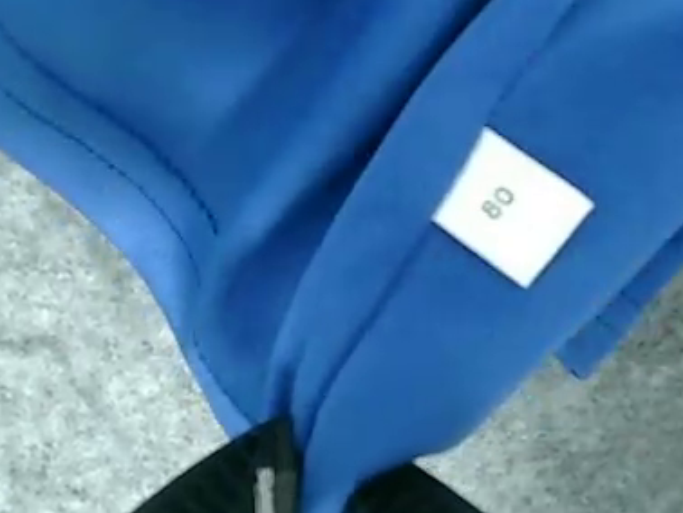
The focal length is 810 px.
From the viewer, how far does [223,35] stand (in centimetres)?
12.1

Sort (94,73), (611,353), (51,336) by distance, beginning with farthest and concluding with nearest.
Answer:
(611,353) → (51,336) → (94,73)

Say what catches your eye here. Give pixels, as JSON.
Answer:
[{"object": "blue shirt", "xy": [373, 145]}]

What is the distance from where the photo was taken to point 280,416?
0.13m

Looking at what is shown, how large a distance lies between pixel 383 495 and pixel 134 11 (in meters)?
0.08

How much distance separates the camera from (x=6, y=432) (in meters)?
0.16

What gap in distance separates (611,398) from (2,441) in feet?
0.43

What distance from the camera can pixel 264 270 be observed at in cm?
13.2

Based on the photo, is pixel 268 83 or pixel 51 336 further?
pixel 51 336

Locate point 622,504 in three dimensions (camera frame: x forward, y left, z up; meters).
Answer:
(0.203, -0.071, -0.063)

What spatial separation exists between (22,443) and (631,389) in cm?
13.3

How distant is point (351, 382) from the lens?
0.402 ft

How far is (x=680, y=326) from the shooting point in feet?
0.58

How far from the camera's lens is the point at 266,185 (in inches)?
5.02

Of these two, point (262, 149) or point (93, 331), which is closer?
point (262, 149)

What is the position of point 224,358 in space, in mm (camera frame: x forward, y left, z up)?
(137, 20, -17)

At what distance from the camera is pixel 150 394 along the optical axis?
6.49 inches
